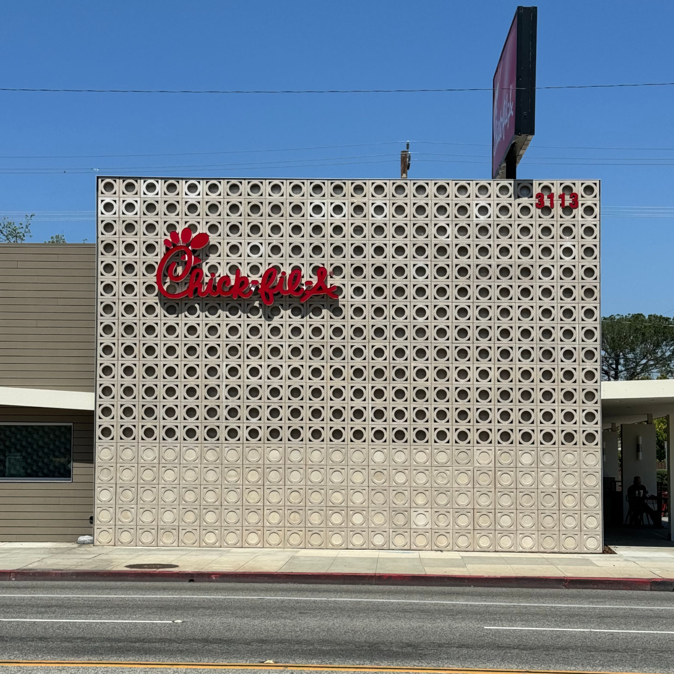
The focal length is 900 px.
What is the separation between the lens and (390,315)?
2000cm

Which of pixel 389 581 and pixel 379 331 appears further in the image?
pixel 379 331

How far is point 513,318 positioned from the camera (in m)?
19.9

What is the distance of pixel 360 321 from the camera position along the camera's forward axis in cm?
2003

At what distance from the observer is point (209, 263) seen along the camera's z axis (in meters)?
20.2

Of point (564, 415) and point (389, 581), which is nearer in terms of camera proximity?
point (389, 581)

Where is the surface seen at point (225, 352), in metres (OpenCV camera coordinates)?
(-2.49, 0.35, 20.09)

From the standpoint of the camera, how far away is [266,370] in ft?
65.7

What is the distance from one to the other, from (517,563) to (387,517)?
3107 mm

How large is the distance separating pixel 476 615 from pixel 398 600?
1770 millimetres

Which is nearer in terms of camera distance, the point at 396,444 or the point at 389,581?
the point at 389,581

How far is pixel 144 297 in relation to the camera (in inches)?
797

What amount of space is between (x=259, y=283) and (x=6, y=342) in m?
6.20

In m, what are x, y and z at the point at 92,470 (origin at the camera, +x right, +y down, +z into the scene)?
(-5.64, 3.09, 20.88)

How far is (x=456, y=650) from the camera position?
10336 millimetres

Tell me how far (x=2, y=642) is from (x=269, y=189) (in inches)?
479

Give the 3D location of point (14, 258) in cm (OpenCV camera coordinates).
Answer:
(-757, -185, 2120)

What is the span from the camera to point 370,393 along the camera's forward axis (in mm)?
19875

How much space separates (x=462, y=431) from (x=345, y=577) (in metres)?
4.90

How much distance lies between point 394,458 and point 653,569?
5.69 m

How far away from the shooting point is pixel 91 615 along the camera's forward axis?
12.5 m
